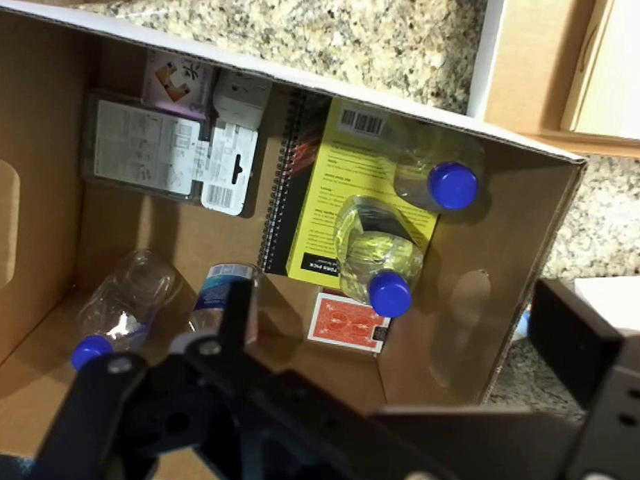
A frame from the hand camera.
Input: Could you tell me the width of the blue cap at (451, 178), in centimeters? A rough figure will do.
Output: 3 cm.
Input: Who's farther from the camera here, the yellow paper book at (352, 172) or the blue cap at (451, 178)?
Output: The yellow paper book.
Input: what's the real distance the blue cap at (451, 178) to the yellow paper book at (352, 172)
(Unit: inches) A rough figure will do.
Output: 8 in.
